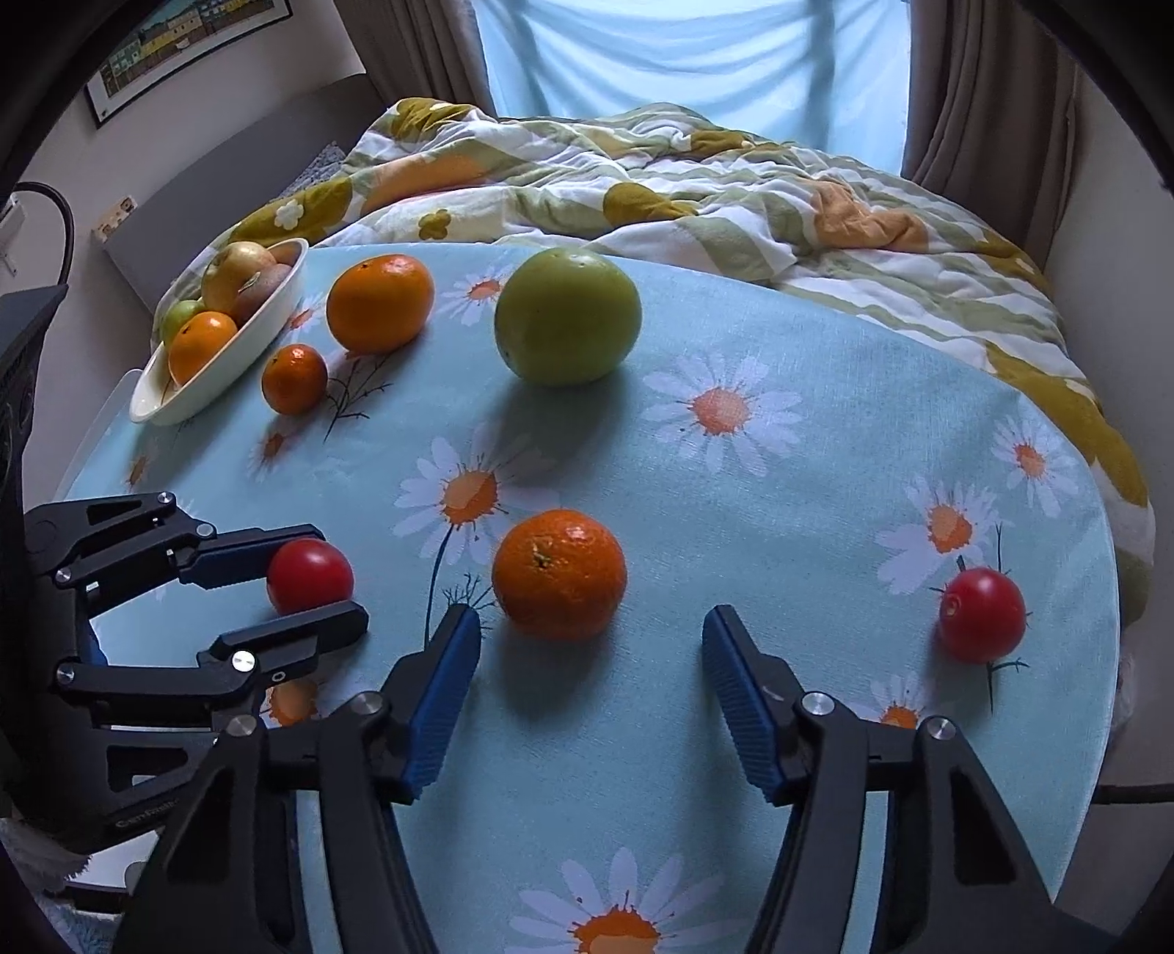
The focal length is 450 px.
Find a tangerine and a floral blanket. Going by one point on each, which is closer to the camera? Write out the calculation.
Tangerine: at (560, 571), depth ≈ 10.8 cm
Floral blanket: at (703, 203), depth ≈ 60.2 cm
Comparison: 10.8 < 60.2
Answer: tangerine
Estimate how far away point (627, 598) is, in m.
0.132
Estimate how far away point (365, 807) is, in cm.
5.0
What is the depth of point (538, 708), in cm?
11.9
